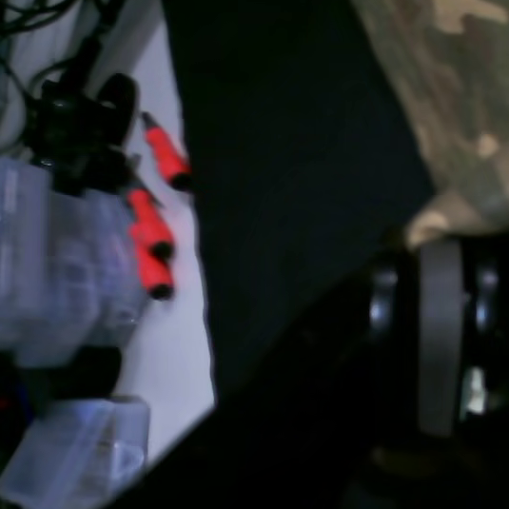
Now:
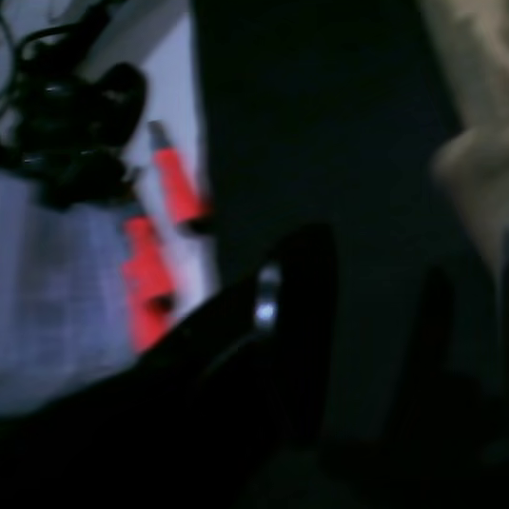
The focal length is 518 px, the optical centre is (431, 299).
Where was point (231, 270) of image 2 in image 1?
[213, 217]
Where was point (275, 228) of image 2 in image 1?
[245, 165]
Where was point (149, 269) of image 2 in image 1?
[152, 228]
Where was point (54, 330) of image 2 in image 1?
[79, 284]
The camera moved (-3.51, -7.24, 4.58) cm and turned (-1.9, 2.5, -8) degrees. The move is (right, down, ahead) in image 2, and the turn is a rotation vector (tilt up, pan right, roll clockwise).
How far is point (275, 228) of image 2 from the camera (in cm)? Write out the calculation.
In image 1: (245, 165)
Lens distortion: small
Without the rotation = (245, 165) rotated by (1.9, -2.5, 8) degrees = (239, 117)
Parallax in y = 117 − 228 = -111 px
Pixels from centre = 117 − 299 = -182 px
Depth = (focal length × move down − pixels from centre × move ahead) ÷ parallax = (518 × (-7.24) − (-182) × 4.58) ÷ (-111) = (-3750.32 − (-833.56)) ÷ (-111) = -2916.76 ÷ (-111) = 26.3 cm
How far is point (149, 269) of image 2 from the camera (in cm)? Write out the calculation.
In image 1: (152, 228)
Lens distortion: small
Without the rotation = (152, 228) rotated by (1.9, -2.5, 8) degrees = (135, 167)
Parallax in y = 167 − 269 = -102 px
Pixels from centre = 167 − 299 = -132 px
Depth = (focal length × move down − pixels from centre × move ahead) ÷ parallax = (518 × (-7.24) − (-132) × 4.58) ÷ (-102) = (-3750.32 − (-604.56)) ÷ (-102) = -3145.76 ÷ (-102) = 30.8 cm
